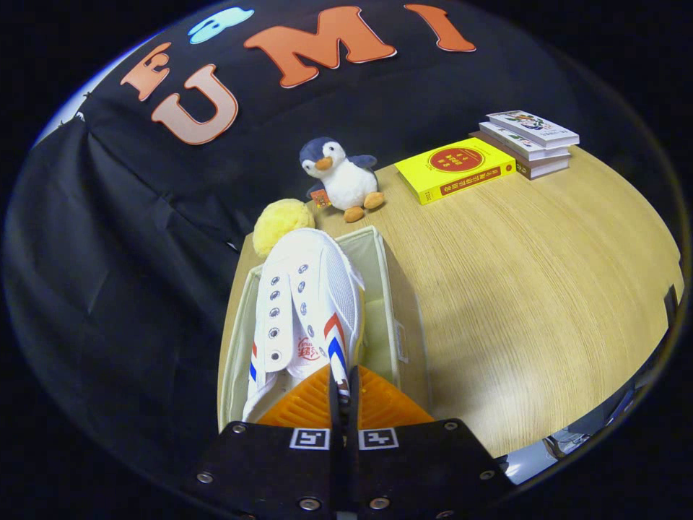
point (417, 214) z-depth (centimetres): 47.1
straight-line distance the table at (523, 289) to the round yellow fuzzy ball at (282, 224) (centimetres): 47.2
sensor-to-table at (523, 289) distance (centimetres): 27.8
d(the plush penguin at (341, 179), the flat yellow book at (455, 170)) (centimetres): 25.5
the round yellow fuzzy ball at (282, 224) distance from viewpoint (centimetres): 49.0
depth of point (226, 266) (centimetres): 94.6
